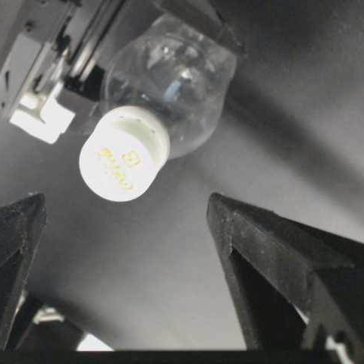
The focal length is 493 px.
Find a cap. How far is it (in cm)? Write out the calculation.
Location: (124, 155)
Opposite edges: (97, 195), (151, 113)
Span in the image = √((151 − 97)² + (195 − 113)²) = 98 px
True span ≈ 4.1 cm
Depth = focal length × true span ÷ span in the image = 493 × 4.1 ÷ 98 = 20.6 cm
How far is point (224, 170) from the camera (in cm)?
38.4
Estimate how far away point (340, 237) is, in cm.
10.8
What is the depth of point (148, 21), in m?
0.319
